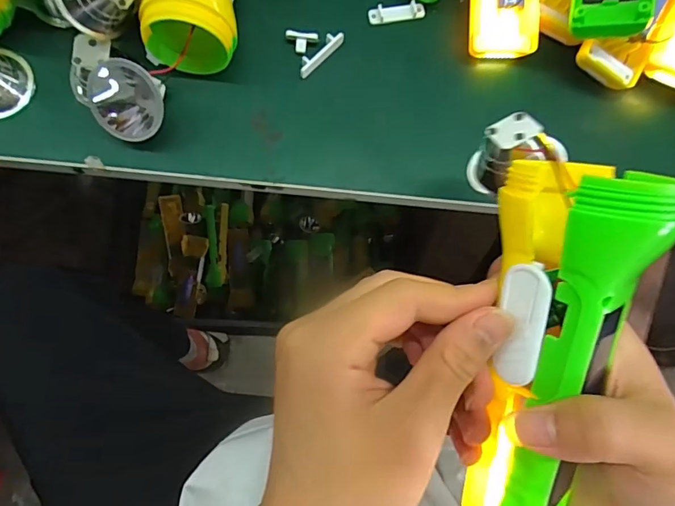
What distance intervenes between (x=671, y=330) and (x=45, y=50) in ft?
4.863

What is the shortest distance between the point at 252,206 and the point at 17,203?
0.525 metres

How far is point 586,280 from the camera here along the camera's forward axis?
15.1 cm

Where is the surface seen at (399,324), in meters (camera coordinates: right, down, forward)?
(0.023, 0.026, 0.166)

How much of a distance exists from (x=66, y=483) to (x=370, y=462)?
14.41 inches

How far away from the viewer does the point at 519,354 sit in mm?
173

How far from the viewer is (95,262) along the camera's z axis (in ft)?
3.430

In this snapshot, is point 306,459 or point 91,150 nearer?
point 306,459

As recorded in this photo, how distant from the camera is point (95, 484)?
0.405 metres

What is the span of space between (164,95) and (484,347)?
233mm

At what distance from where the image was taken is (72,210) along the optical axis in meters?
1.032

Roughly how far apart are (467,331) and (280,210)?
33.25 inches

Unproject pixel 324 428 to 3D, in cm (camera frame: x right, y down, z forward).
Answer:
(-0.4, 5.9, 15.4)

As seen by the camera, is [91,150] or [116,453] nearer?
[91,150]

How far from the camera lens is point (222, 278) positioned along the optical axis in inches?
37.39

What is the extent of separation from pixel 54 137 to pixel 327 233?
69.5 centimetres

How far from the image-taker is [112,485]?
0.413 meters

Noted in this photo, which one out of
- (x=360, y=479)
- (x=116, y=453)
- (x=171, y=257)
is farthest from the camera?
(x=171, y=257)

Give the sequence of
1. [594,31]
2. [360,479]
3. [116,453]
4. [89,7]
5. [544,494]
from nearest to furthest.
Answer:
[360,479]
[544,494]
[89,7]
[594,31]
[116,453]

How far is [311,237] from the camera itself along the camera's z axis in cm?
96.6

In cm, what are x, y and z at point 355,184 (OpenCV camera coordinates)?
(1.1, -4.2, 28.2)

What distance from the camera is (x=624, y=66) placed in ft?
0.941

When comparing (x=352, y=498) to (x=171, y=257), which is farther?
(x=171, y=257)
